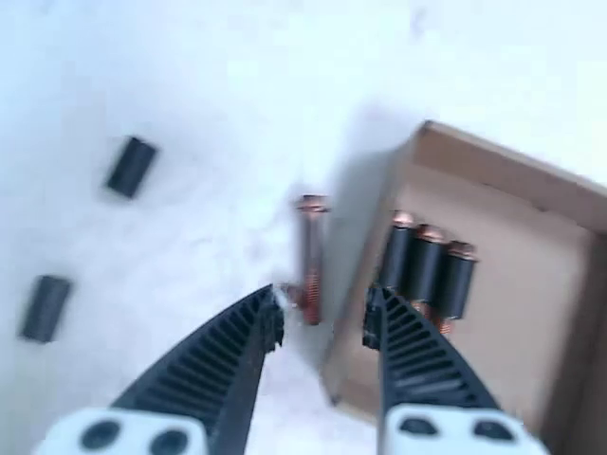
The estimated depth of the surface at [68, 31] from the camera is 25.2 centimetres.
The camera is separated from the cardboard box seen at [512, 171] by 21.9 centimetres.
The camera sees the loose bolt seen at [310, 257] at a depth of 24.1 centimetres.
